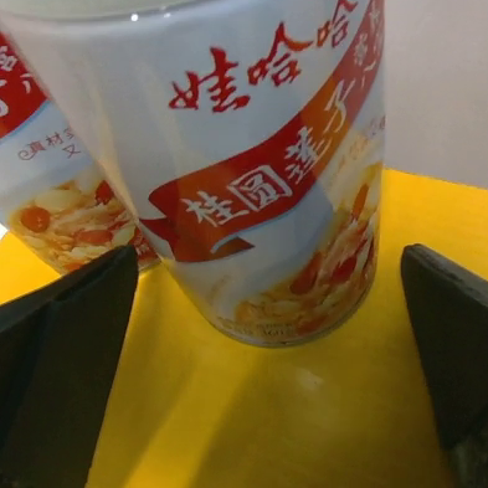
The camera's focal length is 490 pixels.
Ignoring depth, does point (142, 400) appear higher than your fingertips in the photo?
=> no
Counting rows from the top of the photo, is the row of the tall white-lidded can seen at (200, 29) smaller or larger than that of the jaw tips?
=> smaller
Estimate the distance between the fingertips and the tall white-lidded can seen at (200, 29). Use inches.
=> 4
